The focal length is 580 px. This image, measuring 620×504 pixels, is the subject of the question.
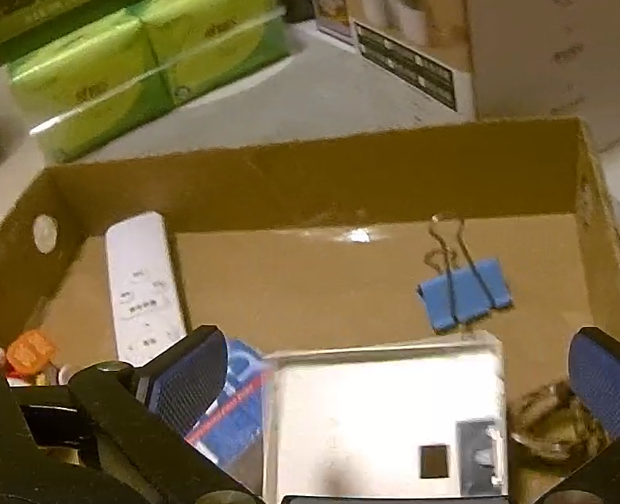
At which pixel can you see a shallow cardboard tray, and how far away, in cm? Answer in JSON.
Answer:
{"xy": [320, 159], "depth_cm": 31.7}

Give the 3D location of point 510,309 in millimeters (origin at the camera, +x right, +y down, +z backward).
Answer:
(95, 29, -273)

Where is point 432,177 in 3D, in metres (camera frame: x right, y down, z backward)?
(0.065, -0.040, -0.310)

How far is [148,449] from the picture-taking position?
74mm

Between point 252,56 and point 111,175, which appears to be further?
point 252,56

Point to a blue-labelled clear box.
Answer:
(234, 405)

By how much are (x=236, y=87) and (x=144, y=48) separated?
0.314 feet

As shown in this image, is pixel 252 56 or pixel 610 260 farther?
pixel 252 56

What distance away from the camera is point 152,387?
103 millimetres

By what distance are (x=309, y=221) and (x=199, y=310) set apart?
0.271ft

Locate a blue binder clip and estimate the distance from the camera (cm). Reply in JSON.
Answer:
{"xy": [464, 290], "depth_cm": 27.3}

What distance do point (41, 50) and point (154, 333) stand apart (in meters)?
0.338

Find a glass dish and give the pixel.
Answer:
(550, 424)

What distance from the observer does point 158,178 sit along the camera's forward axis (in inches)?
13.89

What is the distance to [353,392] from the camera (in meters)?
0.220

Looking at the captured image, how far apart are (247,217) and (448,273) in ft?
0.447

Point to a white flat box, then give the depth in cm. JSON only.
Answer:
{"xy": [385, 424], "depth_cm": 20.9}

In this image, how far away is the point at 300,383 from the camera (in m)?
0.227

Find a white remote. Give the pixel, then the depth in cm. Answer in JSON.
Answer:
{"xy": [142, 278], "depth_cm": 32.9}

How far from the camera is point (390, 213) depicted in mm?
333

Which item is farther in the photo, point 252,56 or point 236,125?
point 252,56

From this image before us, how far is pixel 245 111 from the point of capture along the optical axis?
49.4cm

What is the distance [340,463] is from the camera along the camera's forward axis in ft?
0.669
